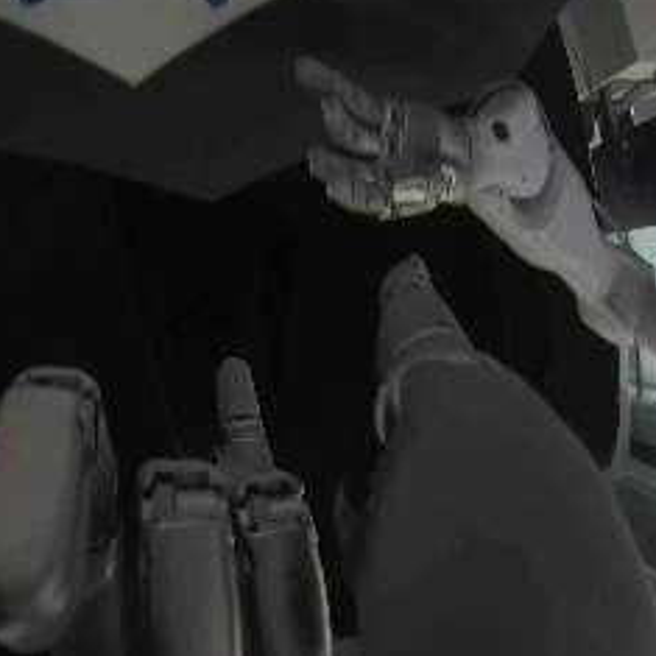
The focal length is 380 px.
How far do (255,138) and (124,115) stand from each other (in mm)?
228

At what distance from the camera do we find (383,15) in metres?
0.352

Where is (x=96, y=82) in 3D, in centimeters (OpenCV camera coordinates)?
(-20.2, -18.5, 28.1)

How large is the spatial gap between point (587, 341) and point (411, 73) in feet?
3.707

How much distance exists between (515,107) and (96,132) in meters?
0.407

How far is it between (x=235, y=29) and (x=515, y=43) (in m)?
0.379

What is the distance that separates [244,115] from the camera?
0.472m

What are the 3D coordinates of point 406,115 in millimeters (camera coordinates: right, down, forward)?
(68, -154, 319)

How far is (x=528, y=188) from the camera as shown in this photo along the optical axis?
36.2 cm

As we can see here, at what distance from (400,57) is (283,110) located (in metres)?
0.164

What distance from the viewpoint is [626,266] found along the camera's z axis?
452mm

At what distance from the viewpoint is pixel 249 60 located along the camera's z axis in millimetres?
359

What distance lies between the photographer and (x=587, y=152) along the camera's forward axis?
1206 millimetres

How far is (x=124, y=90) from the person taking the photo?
314 mm

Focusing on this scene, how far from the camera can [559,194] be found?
1.266ft

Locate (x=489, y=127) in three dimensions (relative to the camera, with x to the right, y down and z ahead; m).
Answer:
(0.142, -0.150, 0.310)

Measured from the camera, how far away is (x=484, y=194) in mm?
390

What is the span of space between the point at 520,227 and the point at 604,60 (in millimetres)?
1279
